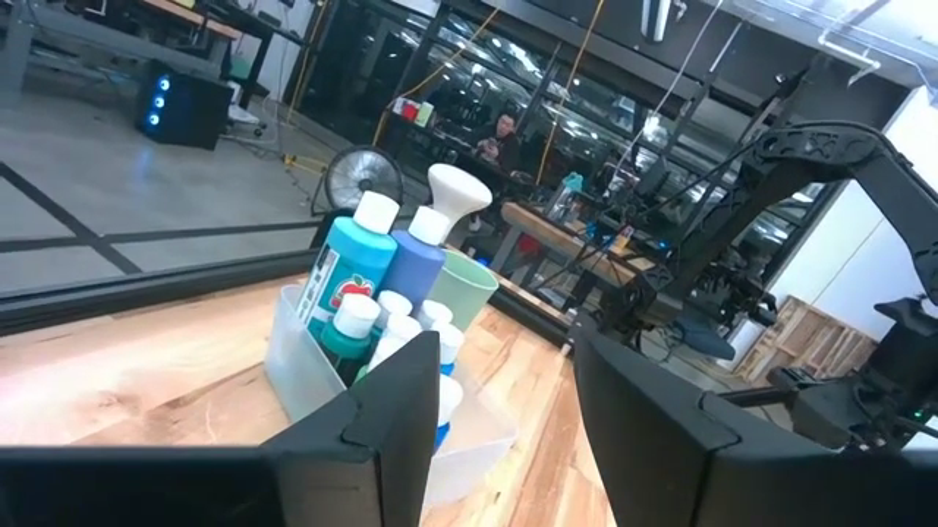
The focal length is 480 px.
which direction should the gripper slide sideways so it gets farther from the cap at pixel x=375, y=212?
right

do the fingertips overshoot the bottle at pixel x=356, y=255 when the gripper goes 0.5 m forward?
yes

is the robot hand on the right or left of the bottle in this shot?
right

